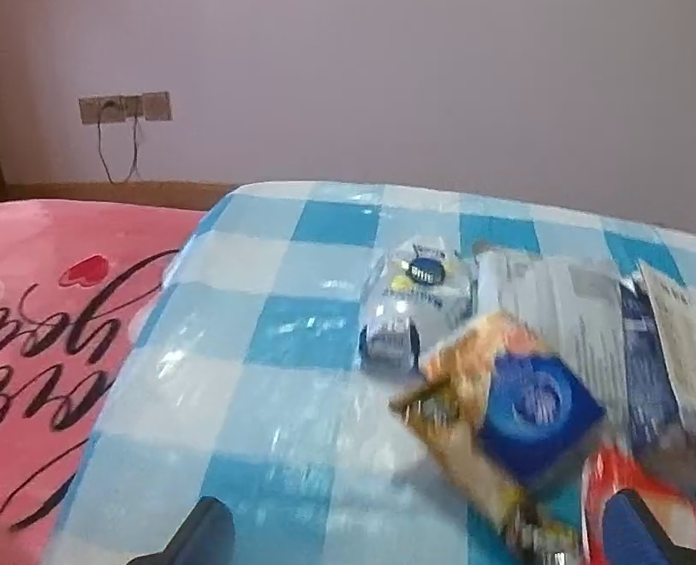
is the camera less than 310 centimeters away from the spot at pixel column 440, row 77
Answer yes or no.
yes
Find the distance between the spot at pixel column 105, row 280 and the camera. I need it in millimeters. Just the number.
499
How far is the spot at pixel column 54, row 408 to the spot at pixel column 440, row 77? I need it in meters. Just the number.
1.20
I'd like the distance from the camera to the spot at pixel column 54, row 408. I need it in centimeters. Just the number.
37
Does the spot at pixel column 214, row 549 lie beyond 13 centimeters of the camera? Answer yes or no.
no
